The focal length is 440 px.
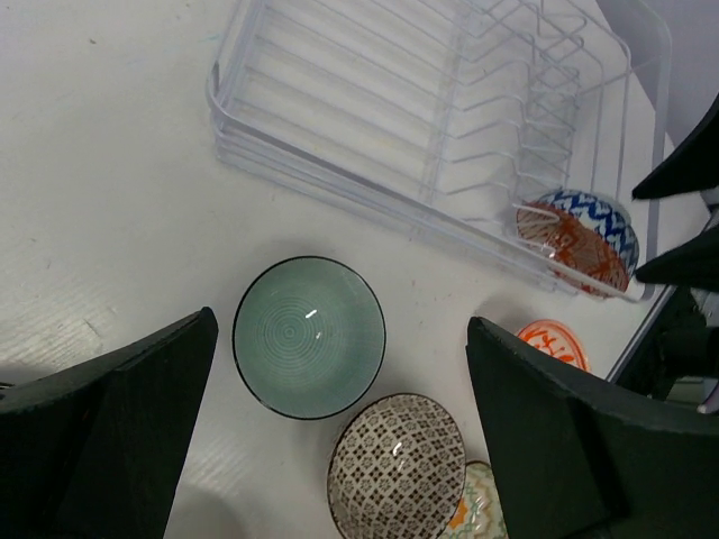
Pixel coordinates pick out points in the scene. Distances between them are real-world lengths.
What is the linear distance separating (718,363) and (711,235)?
317mm

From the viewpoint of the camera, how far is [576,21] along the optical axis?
1.891 feet

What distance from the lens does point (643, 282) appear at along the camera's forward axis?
323 mm

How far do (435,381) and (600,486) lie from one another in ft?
1.163

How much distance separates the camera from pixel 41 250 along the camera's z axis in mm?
289

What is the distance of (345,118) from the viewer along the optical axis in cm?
40.2

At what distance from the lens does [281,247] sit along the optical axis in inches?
14.23

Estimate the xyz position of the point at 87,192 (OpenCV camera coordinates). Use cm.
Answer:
(-19.0, -5.6, 30.5)

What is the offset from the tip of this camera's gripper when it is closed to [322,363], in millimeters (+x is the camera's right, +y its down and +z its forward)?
(-21, 53, 194)

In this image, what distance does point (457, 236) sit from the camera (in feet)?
1.440

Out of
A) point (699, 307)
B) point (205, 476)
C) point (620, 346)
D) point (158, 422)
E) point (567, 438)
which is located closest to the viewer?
point (567, 438)

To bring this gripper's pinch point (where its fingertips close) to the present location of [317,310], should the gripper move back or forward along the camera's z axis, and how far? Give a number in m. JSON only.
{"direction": "forward", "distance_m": 0.193}

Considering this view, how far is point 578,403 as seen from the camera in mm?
77

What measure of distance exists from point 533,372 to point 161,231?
29.7 cm

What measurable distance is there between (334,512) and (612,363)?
1.319ft

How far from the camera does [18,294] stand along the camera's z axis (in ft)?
0.921

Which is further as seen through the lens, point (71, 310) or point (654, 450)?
point (71, 310)

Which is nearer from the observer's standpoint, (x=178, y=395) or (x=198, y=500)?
(x=178, y=395)

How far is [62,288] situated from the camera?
29.1 centimetres

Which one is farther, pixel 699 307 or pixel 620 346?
pixel 699 307

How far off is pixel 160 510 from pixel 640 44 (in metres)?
0.786

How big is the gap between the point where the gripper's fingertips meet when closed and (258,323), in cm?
17.7

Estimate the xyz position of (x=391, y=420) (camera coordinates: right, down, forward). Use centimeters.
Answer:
(2.6, 11.3, 33.3)

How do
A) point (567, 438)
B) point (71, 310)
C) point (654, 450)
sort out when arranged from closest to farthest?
point (654, 450) < point (567, 438) < point (71, 310)

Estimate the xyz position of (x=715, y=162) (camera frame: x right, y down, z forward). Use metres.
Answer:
(0.272, -0.084, 0.331)

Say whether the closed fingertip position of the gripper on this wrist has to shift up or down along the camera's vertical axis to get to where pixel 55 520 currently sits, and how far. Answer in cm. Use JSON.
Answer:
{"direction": "down", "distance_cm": 2.5}

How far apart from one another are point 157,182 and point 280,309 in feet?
0.432
